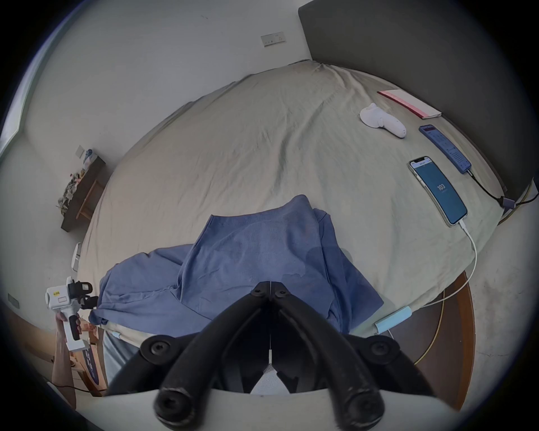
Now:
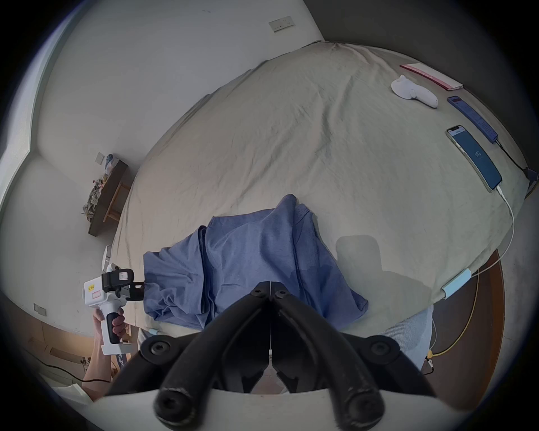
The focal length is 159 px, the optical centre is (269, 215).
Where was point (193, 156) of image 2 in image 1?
[163, 167]
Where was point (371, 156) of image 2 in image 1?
[318, 189]
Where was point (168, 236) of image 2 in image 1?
[132, 246]
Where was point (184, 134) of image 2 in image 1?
[160, 141]
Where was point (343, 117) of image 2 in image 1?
[301, 145]
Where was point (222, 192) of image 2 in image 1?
[181, 210]
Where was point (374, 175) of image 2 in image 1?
[316, 209]
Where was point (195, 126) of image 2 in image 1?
[171, 134]
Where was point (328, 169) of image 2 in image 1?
[273, 199]
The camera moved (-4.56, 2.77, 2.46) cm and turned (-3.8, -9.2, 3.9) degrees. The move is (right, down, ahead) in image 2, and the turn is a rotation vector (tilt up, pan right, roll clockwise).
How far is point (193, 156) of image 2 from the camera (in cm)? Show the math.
Same point in image 1: (163, 167)
Lens distortion: too large to triangulate
Estimated depth ≈ 51.2 cm
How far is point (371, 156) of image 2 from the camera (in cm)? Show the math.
Same point in image 1: (318, 189)
Lens distortion: too large to triangulate
Estimated depth ≈ 20.7 cm
